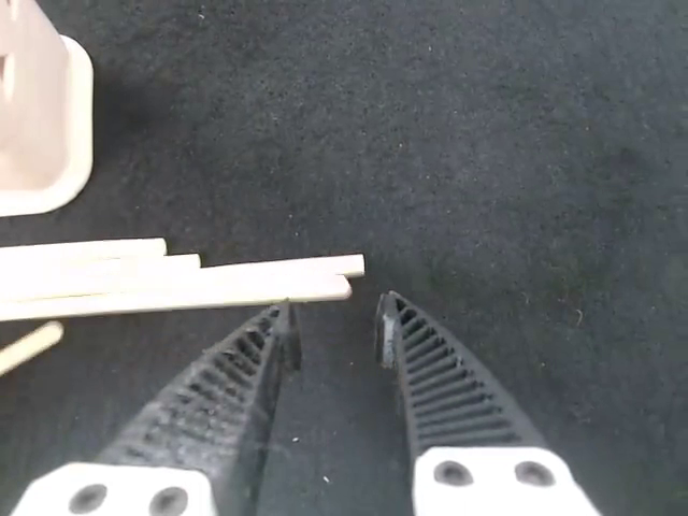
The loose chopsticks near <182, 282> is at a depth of 0.16 metres.
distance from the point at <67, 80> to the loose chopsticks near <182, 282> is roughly 0.09 metres
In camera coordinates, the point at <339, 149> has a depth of 0.18 metres.
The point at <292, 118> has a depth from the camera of 0.18 metres.
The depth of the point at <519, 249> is 0.17 metres.
